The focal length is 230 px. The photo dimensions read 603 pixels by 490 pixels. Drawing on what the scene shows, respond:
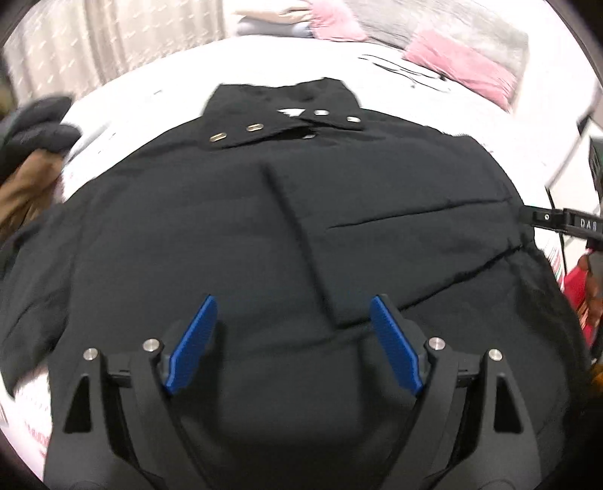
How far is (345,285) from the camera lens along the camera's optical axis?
0.452 ft

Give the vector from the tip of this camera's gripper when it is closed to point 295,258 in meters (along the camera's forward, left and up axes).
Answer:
(0.027, -0.001, 0.022)

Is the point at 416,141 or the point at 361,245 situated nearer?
the point at 361,245

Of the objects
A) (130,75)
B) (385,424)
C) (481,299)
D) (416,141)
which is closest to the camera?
(385,424)

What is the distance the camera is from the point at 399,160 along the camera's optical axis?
0.217 meters

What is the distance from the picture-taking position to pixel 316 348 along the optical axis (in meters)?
0.128

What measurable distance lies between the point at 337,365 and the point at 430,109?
58.5cm

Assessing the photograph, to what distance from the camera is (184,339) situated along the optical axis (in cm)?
7.5

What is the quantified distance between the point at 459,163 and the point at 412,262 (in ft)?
0.601

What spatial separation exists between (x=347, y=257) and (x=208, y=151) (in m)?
0.183

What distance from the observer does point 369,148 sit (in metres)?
0.221

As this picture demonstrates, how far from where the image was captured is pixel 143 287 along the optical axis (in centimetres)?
13.8

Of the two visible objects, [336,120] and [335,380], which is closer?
[335,380]

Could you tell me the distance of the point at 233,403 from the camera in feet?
0.349

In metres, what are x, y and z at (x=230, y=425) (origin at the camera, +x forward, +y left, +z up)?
(0.098, 0.036, -0.107)

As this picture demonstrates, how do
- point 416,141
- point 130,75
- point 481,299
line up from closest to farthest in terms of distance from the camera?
point 481,299, point 416,141, point 130,75

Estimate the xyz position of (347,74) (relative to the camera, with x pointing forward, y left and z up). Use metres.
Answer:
(0.514, -0.148, 0.459)

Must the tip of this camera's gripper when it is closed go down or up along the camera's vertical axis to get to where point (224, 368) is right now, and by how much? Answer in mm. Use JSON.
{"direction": "down", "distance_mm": 41}

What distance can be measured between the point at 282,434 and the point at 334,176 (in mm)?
196

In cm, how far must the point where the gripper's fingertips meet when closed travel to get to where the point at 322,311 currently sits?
2.1

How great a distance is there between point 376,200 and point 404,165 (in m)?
0.074

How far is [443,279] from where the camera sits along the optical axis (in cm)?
15.3

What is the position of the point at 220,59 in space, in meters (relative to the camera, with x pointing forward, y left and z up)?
(0.616, 0.263, 0.647)

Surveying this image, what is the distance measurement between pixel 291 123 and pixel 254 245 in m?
0.173

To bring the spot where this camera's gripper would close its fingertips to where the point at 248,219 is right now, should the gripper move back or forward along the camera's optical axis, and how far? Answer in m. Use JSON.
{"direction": "forward", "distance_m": 0.041}

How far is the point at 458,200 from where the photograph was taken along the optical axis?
0.629 feet

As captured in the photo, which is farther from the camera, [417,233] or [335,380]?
[417,233]
